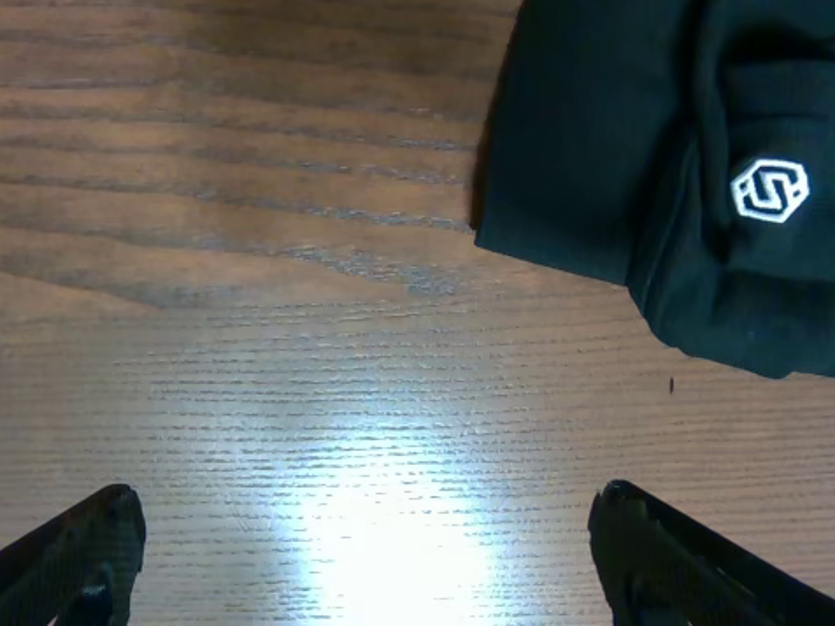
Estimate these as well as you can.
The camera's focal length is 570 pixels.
Which way, up or down in its own camera frame, should the end effector shift to point directly at the black garment at [674, 90]?
Answer:
Up.
Work out how far left or right the black garment at [674, 90] is from the claw.
Answer:
Right 0.096 m.
What is the up/down distance the TCP must travel in the tool frame to align with the white logo at [772, 184]?
Answer:
Up 0.036 m.
How much lateral travel brings the tool tip in line with the white logo at [772, 184]?
Answer:
Right 0.110 m.
What's the distance from my viewpoint to the white logo at [772, 184]?
Answer:
0.153 m.
